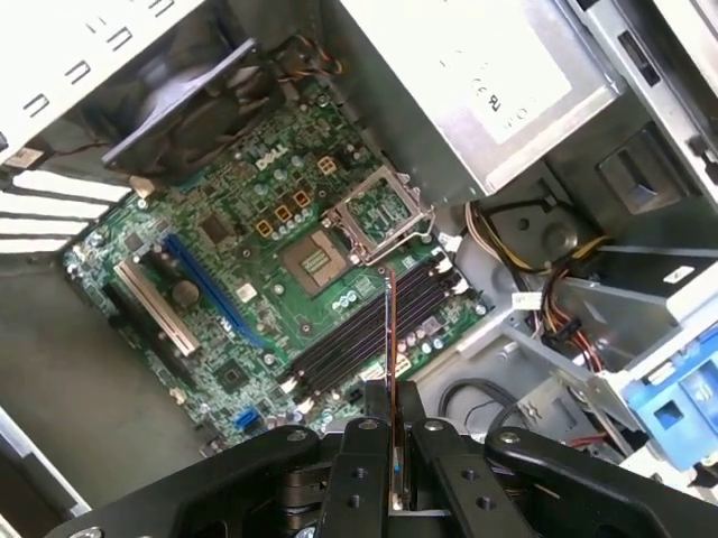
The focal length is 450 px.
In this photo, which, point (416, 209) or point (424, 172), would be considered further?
point (416, 209)

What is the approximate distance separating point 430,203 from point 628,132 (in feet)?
0.429

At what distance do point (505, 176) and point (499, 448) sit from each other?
0.137 m

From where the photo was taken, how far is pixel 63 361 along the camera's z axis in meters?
0.285

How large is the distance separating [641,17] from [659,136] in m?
0.052

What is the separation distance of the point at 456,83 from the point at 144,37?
0.134 metres

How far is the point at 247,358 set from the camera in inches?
13.98

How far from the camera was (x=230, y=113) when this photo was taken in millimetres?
249

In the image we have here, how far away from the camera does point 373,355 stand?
35.5 cm

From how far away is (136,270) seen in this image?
34.1 cm

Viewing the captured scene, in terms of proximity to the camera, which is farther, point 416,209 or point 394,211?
point 394,211

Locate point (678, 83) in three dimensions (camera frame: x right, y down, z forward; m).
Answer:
(0.140, -0.084, 0.192)

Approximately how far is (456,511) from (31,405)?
262 mm

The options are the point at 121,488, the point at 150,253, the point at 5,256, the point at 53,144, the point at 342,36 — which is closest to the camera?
the point at 53,144

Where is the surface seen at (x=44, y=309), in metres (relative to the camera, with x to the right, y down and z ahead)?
(-0.217, 0.025, 0.302)

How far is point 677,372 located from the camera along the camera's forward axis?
206mm

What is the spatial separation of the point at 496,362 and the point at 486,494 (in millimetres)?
307

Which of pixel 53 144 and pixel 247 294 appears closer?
pixel 53 144

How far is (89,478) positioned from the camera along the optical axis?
0.803ft

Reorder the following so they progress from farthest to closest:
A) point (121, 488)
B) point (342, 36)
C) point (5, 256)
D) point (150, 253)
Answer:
point (150, 253) → point (5, 256) → point (121, 488) → point (342, 36)

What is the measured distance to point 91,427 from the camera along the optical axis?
0.270 m

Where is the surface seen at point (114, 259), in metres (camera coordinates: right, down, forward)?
(-0.192, -0.012, 0.345)

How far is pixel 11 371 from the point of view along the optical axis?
0.248 metres
